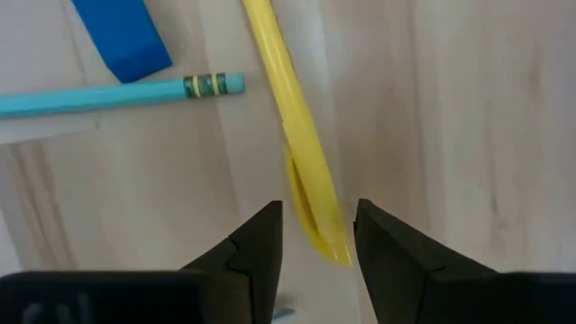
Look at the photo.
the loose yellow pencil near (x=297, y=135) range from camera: 10.2 centimetres
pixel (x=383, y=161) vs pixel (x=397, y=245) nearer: pixel (x=397, y=245)
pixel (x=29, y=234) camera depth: 10.9 centimetres
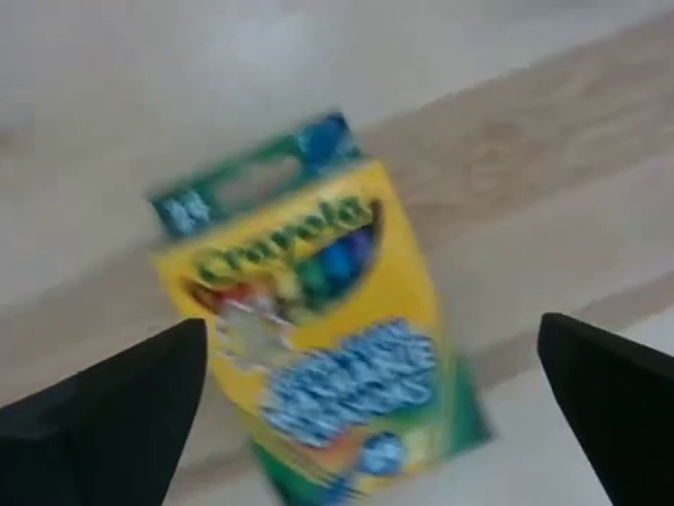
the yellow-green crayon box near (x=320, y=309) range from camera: 13.8 centimetres
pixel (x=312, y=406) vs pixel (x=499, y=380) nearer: pixel (x=312, y=406)
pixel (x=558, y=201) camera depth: 17.0 centimetres
